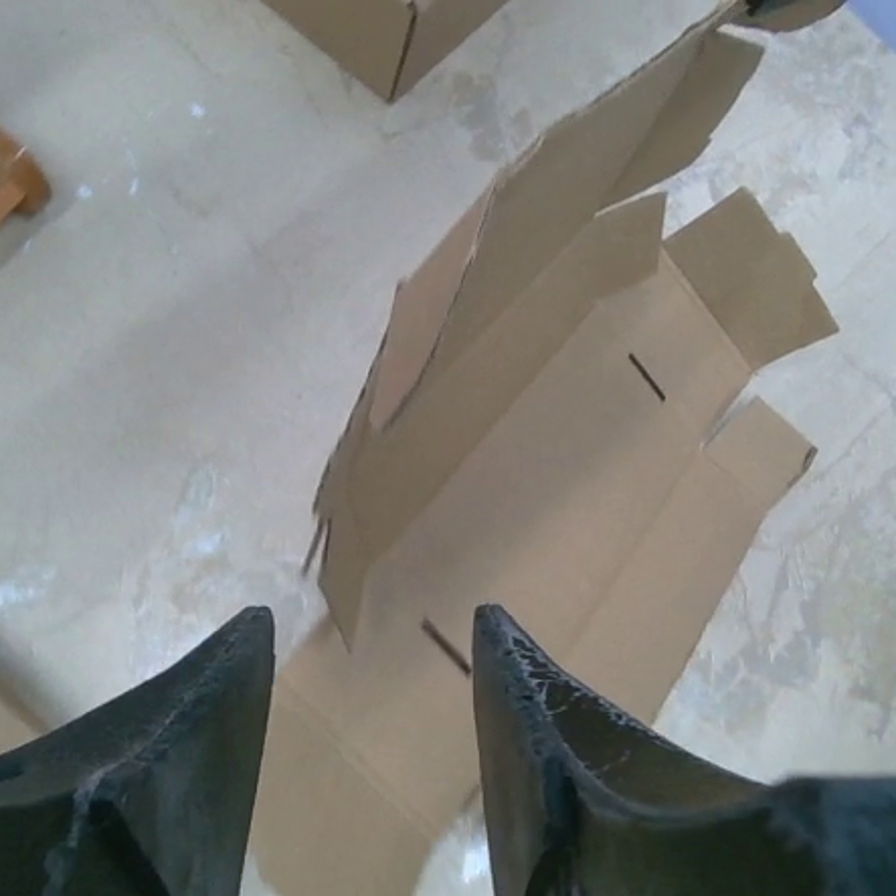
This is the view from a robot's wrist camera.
How far laterally do the gripper fingers have to travel to be aligned with the paper box @ (553, 454)? Tell me briefly.
0.072 m to the right, approximately.
How far past the fingertips, in the pointing direction, is the paper box @ (553, 454)? Tell me briefly.
Roughly 0.177 m.
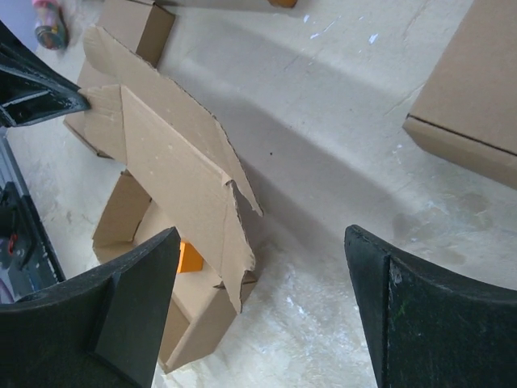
How far laterally do the gripper fingers have to travel to be aligned with the paper box @ (202, 311)? Tell me briefly.
0.047 m to the left, approximately.
How far past the fingertips, in the pointing direction, is the paper box @ (202, 311)? Tell me briefly.
Roughly 0.005 m.
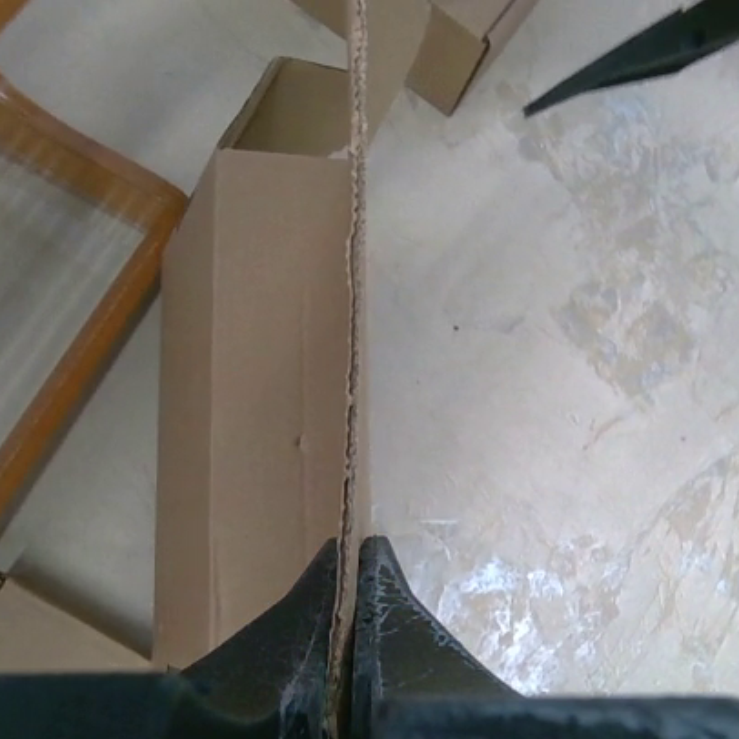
How far laterally do the gripper fingers have to travel to be aligned with the paper box @ (470, 28)? Tell me briefly.
0.050 m to the right, approximately.
How far past the fingertips, in the pointing direction, is the paper box @ (470, 28)? Tell me briefly.
Roughly 0.330 m.
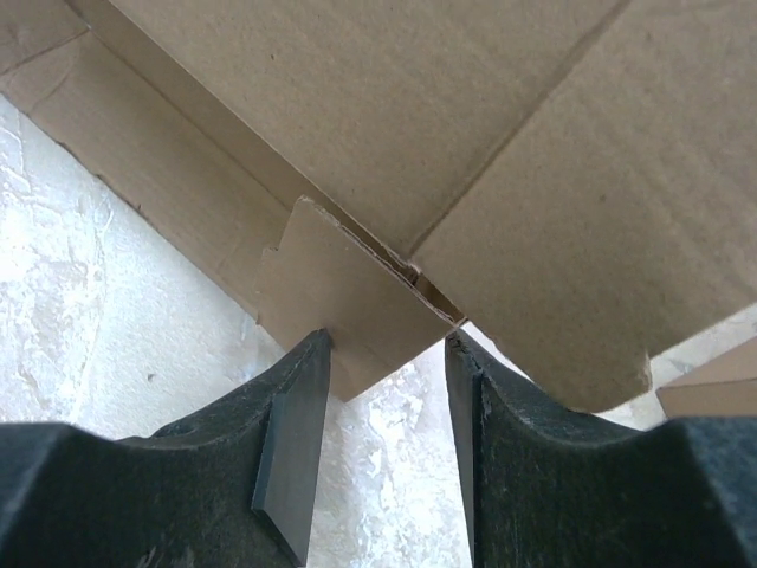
How far laterally do the gripper fingers have to travel to be aligned with the box @ (535, 166)? Tell me briefly.
0.023 m to the right, approximately.
